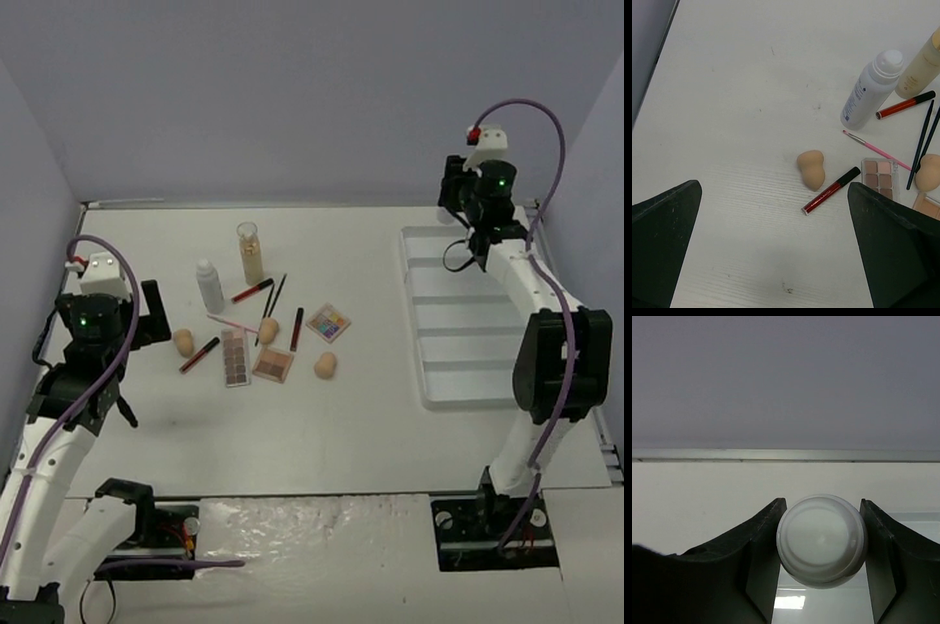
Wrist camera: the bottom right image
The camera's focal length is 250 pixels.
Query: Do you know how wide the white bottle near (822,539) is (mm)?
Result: Approximately 37 millimetres.
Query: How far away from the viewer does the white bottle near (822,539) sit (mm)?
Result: Approximately 96 millimetres.
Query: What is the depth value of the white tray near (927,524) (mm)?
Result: Approximately 377 millimetres.
